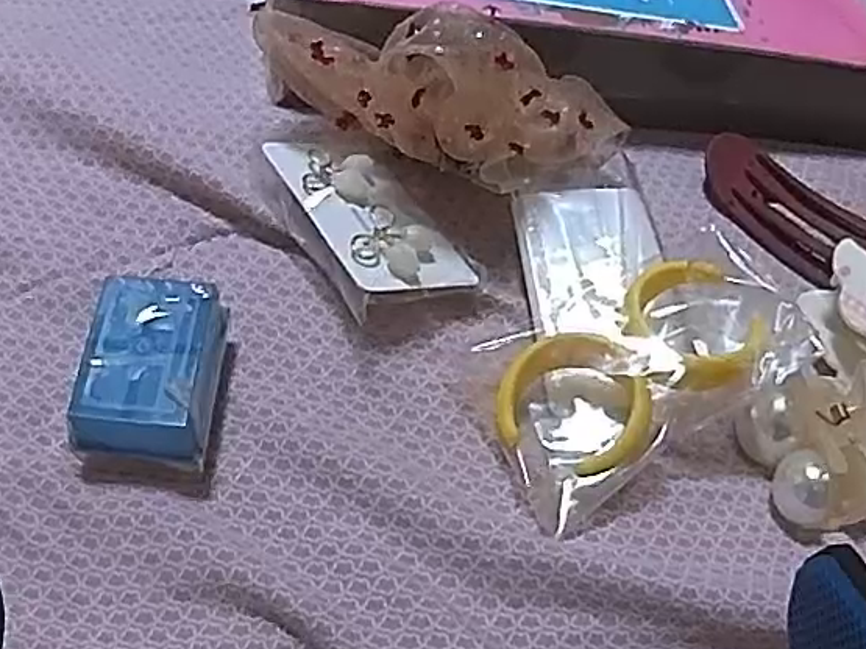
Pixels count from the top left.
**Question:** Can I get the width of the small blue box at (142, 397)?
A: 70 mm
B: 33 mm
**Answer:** B: 33 mm

